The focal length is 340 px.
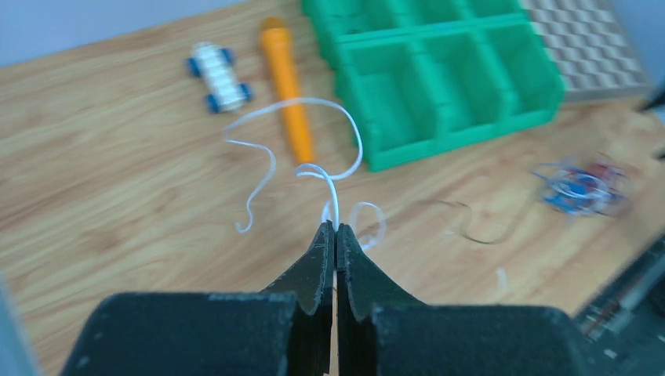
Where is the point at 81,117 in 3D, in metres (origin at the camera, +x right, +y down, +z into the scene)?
(-0.344, -0.099, 0.447)

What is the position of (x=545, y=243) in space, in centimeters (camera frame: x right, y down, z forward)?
(34.1, 8.6, 55.4)

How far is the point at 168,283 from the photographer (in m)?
0.415

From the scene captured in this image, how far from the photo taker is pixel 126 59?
0.483m

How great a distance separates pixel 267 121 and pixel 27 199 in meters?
0.311

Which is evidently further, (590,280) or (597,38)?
(597,38)

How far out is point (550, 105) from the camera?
0.576 m

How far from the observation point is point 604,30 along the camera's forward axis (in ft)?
2.321

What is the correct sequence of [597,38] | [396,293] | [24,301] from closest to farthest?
[396,293]
[24,301]
[597,38]

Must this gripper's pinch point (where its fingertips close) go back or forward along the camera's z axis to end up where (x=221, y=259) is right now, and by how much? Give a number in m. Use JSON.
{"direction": "forward", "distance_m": 0.287}

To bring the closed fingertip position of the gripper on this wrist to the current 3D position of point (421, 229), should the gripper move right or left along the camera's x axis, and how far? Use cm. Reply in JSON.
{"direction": "right", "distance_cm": 12.6}

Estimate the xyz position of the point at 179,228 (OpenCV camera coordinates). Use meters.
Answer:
(-0.205, 0.048, 0.436)

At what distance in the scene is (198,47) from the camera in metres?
0.485

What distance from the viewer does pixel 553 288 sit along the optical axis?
0.533 meters

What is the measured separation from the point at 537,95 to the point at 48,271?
76.5 cm

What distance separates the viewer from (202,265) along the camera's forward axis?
429 mm

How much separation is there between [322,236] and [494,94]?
0.508m

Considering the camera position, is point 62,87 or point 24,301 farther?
point 62,87

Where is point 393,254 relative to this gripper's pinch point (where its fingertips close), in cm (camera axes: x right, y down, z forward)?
(8.0, 7.4, 34.1)

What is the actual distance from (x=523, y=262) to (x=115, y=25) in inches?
27.71

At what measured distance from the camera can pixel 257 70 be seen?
525 millimetres

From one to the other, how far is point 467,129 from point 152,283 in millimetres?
491

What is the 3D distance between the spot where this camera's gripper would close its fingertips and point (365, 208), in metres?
0.354

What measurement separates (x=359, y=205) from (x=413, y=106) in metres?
0.180

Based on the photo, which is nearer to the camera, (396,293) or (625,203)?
(396,293)

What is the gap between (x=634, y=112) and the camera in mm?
695

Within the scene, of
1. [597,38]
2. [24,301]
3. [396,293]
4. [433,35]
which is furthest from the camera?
[597,38]
